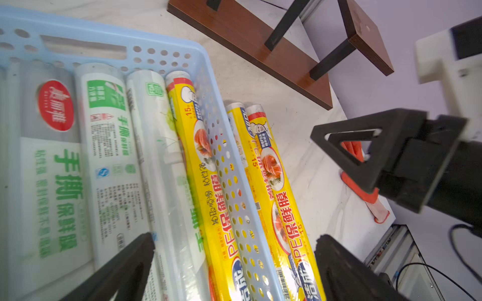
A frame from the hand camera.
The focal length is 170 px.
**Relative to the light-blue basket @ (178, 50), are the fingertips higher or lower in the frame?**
Lower.

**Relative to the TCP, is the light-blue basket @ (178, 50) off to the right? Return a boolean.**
False

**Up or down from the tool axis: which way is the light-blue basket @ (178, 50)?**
Up.

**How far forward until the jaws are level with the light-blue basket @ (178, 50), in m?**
Roughly 0.18 meters.

